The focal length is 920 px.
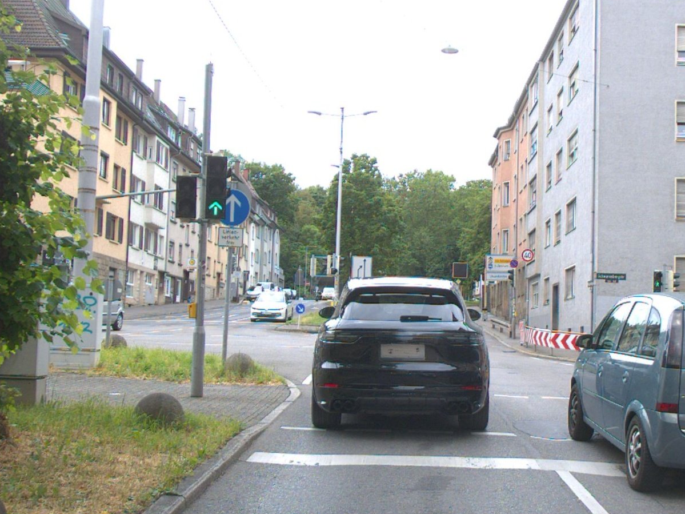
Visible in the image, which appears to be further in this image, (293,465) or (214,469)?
(293,465)

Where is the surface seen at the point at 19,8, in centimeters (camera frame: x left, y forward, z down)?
(250, 742, -184)

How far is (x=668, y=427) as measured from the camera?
22.6 ft

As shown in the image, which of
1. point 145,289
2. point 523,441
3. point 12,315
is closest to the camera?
point 12,315

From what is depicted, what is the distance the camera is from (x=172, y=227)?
72054 millimetres

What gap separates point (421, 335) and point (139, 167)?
55.8 meters

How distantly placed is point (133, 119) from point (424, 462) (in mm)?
55128

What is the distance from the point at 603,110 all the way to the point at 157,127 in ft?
142

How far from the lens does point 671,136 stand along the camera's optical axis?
107ft

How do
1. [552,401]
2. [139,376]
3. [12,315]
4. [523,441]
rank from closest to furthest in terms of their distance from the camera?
[12,315]
[523,441]
[552,401]
[139,376]

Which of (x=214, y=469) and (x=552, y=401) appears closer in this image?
(x=214, y=469)

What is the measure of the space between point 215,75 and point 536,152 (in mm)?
38900

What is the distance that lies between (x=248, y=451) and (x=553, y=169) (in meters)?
37.1

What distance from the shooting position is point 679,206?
32.6m

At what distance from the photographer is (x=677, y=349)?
6.91 meters

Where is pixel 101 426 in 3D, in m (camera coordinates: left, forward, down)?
(2.10, 8.23, 1.41)

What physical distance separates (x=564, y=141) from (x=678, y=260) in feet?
32.8

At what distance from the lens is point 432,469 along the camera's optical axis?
7.95 m

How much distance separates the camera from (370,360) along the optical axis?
9.35m

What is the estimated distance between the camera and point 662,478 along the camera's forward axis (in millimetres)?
7006

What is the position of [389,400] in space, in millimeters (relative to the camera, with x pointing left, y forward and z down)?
(-479, 9263, 1377)

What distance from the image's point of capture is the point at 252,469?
7.84 meters

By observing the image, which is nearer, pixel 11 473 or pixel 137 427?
pixel 11 473
